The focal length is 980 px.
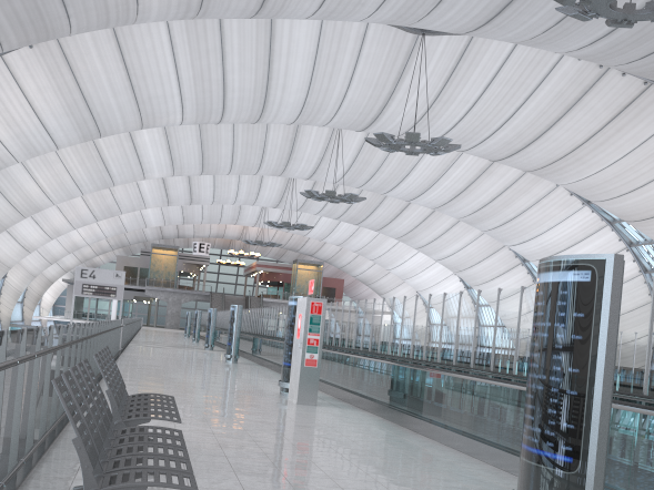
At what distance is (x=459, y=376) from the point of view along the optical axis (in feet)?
39.6

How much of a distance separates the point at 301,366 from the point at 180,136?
152ft

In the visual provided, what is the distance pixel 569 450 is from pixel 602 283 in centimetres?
106

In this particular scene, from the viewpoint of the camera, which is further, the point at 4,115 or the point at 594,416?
the point at 4,115

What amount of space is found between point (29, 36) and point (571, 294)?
88.6ft

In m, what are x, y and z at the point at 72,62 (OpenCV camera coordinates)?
(-10.62, -7.60, 41.62)

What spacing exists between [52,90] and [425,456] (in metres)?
35.6

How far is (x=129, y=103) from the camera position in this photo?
45144 millimetres

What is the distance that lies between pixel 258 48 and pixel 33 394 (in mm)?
36350

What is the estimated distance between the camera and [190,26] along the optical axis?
4125 cm

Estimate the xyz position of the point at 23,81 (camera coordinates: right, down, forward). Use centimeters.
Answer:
(-1270, -683, 4167)

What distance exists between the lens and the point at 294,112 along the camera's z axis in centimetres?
4852

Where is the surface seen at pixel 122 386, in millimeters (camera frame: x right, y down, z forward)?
(-1927, 1335, 9198)

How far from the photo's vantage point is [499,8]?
31.6 m

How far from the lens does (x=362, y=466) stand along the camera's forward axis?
9295 mm

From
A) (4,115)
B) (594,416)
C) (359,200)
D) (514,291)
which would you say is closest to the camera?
(594,416)

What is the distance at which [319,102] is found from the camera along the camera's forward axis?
47.2 metres

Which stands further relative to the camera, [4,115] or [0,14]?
[4,115]

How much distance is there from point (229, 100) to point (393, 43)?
835 centimetres

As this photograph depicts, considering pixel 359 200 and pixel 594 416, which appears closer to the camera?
pixel 594 416

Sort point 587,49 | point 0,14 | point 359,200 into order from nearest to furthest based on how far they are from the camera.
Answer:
point 0,14 < point 587,49 < point 359,200

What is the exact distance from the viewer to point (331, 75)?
44.9 m

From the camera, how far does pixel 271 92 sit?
45961mm
